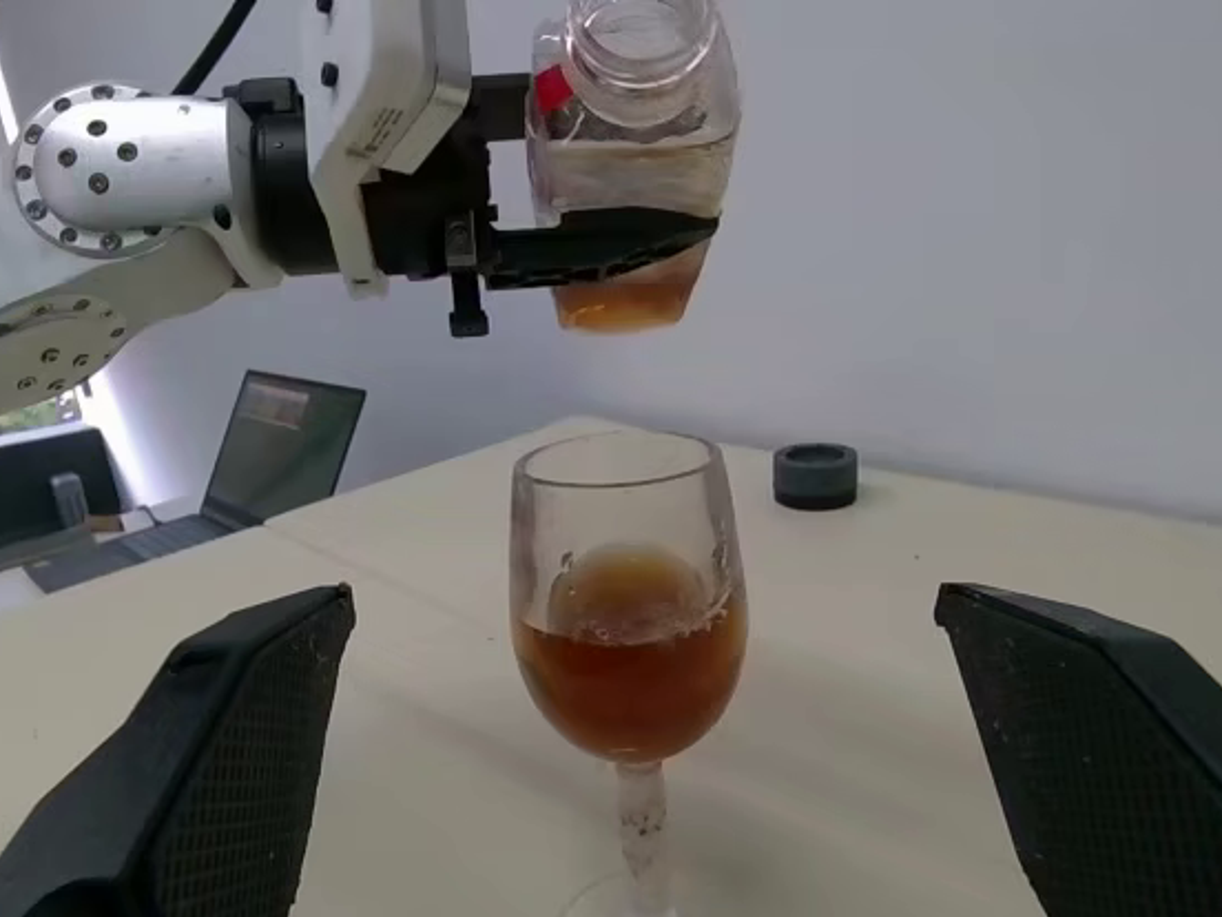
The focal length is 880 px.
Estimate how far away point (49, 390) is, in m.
0.290
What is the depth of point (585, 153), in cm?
24.2
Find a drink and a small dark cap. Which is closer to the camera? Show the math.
Drink: pixel (623, 300), depth ≈ 28.4 cm
Small dark cap: pixel (817, 475), depth ≈ 63.6 cm
Depths: 28.4 < 63.6
Closer: drink
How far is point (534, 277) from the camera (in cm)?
26.7
